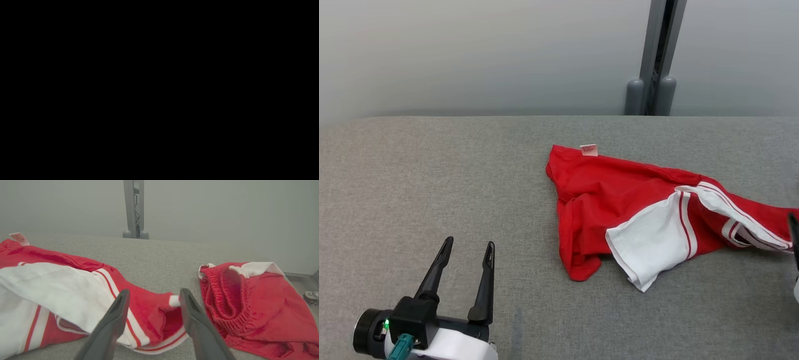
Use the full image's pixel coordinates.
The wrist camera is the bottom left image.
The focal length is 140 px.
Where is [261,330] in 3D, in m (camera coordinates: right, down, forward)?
(0.118, 0.069, 0.165)

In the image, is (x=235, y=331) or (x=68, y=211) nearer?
(x=235, y=331)

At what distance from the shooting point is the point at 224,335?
170 millimetres

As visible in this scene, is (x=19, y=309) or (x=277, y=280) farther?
(x=277, y=280)

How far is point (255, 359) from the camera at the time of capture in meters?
0.166

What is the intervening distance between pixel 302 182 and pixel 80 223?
832 mm

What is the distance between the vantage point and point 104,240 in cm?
33.9

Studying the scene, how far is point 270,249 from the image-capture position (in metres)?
0.680

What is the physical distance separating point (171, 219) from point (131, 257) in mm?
373

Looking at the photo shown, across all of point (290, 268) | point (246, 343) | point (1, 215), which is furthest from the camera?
point (290, 268)

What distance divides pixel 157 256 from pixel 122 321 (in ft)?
0.742

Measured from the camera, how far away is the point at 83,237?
1.133 ft

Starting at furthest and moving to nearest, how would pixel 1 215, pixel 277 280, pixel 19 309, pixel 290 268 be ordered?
pixel 290 268
pixel 1 215
pixel 277 280
pixel 19 309

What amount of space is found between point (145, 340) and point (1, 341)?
5.49 inches

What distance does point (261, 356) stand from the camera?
168mm

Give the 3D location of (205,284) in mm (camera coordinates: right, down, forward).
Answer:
(72, 23, 232)

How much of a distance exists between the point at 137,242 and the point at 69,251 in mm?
144

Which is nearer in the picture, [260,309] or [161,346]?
[161,346]

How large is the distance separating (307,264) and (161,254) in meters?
0.851

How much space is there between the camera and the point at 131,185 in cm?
52.4

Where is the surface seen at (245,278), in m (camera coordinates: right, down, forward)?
(0.104, 0.010, 0.180)

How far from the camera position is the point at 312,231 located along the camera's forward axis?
2.035 ft

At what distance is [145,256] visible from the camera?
0.971 ft
